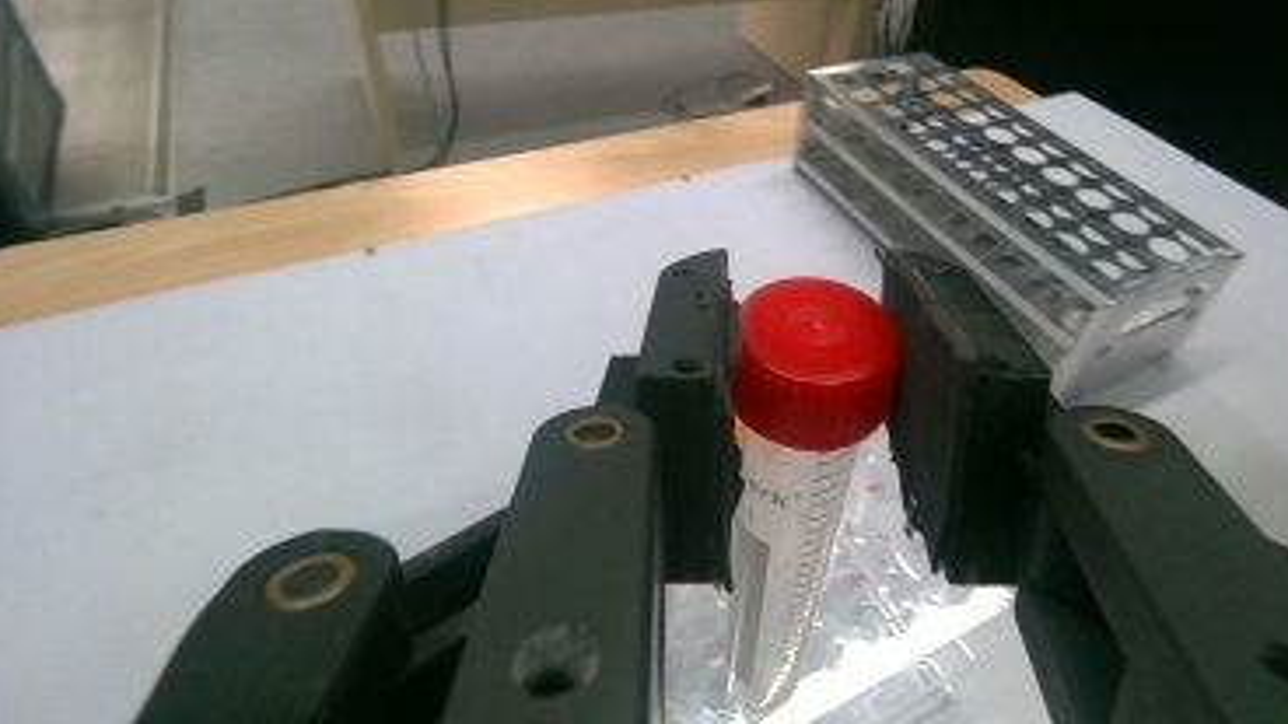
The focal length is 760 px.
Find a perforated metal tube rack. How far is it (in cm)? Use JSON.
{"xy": [960, 183], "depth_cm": 39.5}
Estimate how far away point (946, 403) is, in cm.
8.2
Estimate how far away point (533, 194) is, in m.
0.506
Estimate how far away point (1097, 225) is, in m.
0.374
